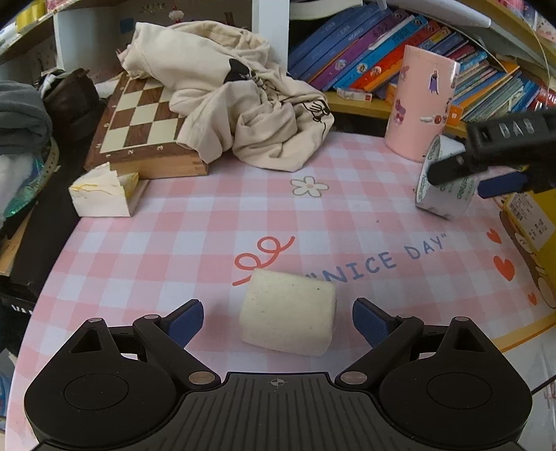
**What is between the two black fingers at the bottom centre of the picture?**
A small cream-coloured block

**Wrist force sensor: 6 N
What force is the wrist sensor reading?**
The wrist force sensor reads 6 N.

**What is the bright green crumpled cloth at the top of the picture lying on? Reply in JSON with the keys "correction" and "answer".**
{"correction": "The crumpled cloth is cream, not bright green.", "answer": "It lies partly on a checked wooden box and partly on the table."}

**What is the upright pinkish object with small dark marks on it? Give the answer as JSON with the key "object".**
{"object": "a cylinder, possibly a cup or container"}

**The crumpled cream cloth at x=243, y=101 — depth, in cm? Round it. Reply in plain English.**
From where the picture was taken, the crumpled cream cloth at x=243, y=101 is about 25 cm away.

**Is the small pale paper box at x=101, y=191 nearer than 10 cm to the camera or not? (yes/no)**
no

